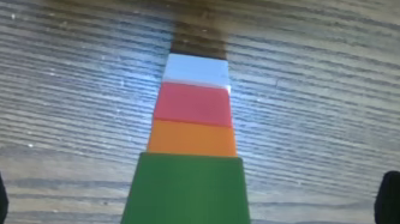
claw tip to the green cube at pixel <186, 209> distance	10 millimeters.
